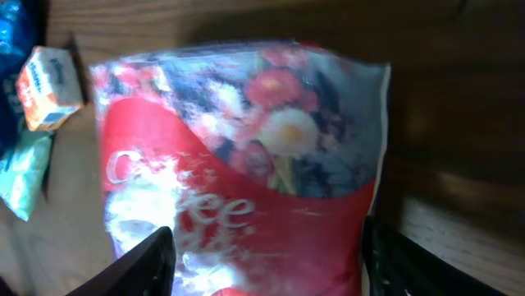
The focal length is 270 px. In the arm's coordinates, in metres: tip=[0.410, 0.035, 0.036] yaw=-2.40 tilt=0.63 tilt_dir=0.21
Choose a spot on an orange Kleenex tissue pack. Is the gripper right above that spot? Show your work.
Orange Kleenex tissue pack: at (47, 87)
Spot straight below the gripper: (259, 244)
Offset right in the image ≈ -0.213 m
Offset up in the image ≈ 0.066 m
Image right, in the arm's axes = (cos(yaw), sin(yaw)) = (cos(-2.40), sin(-2.40)) = (-0.737, -0.675)
Image up, in the arm's axes = (-sin(yaw), cos(yaw)) = (0.675, -0.737)
Move = offset right × image right + offset up × image up = -0.213 × (-0.737, -0.675) + 0.066 × (0.675, -0.737) = (0.202, 0.095) m
Goal = tip + move = (0.410, 0.035) + (0.202, 0.095) = (0.612, 0.130) m
Length of the move = √(0.202² + 0.095²) = 0.223 m
Lined up (within 0.02 m)? 0.223 ≥ 0.02, so no
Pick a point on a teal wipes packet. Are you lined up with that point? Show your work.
Teal wipes packet: at (25, 159)
Spot straight below the gripper: (259, 244)
Offset right in the image ≈ -0.310 m
Offset up in the image ≈ -0.004 m
Image right, in the arm's axes = (cos(yaw), sin(yaw)) = (cos(-2.40), sin(-2.40)) = (-0.737, -0.675)
Image up, in the arm's axes = (-sin(yaw), cos(yaw)) = (0.675, -0.737)
Move = offset right × image right + offset up × image up = -0.310 × (-0.737, -0.675) + (-0.004) × (0.675, -0.737) = (0.226, 0.212) m
Goal = tip + move = (0.410, 0.035) + (0.226, 0.212) = (0.636, 0.247) m
Length of the move = √(0.226² + 0.212²) = 0.310 m
Lined up (within 0.02 m)? 0.310 ≥ 0.02, so no
